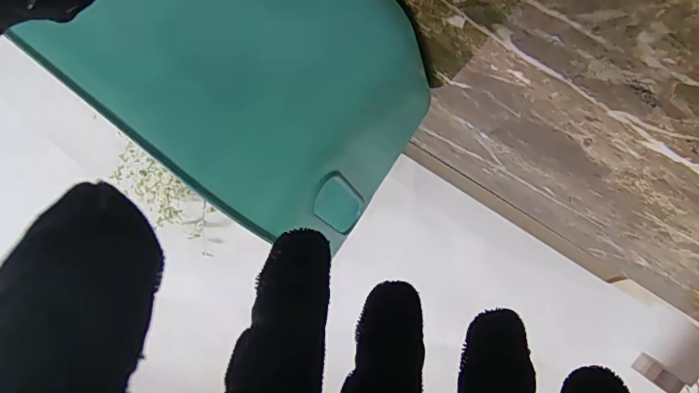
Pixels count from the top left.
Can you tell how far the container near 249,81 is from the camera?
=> Approx. 27.7 centimeters
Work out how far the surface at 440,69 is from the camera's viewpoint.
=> Approx. 35.1 centimeters
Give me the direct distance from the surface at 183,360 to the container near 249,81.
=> Approx. 47.2 centimeters
